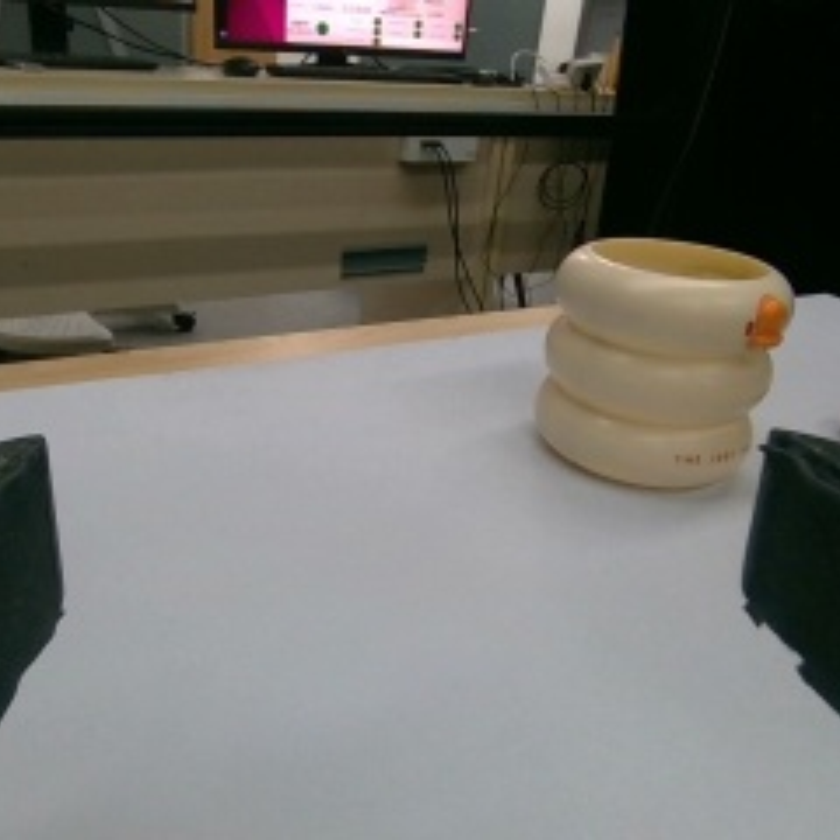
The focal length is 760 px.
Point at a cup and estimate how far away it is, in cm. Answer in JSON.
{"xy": [663, 358], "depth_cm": 32.9}
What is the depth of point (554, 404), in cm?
37.5
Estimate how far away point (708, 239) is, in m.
1.514
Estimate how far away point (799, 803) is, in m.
0.205
